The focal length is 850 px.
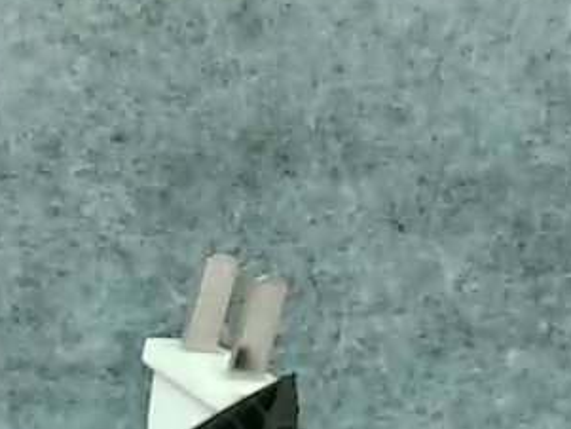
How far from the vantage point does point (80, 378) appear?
138 mm

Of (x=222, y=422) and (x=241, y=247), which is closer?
(x=222, y=422)

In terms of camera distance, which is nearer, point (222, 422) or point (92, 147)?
point (222, 422)

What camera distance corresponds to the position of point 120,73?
0.142 m

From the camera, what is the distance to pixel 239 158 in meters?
0.138

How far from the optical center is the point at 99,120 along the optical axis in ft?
0.465

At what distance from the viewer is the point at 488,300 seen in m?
0.131

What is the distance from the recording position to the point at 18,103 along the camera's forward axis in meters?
0.144

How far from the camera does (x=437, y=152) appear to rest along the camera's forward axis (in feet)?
0.440

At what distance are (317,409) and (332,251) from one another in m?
0.025

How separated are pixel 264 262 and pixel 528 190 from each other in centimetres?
4.3

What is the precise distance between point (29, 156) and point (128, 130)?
0.017 meters

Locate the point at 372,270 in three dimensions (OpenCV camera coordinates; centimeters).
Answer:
(1.4, 0.9, 13.3)

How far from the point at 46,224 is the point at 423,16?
0.069 meters

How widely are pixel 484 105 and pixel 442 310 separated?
0.107 feet

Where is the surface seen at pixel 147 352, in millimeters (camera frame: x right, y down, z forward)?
(-21, 21, 133)

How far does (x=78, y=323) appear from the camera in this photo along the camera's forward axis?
13.9 centimetres

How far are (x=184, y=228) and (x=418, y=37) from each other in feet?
0.157

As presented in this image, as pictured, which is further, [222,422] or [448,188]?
[448,188]

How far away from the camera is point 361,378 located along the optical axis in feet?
0.433

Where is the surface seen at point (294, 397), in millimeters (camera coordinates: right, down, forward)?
(1, 26, 122)
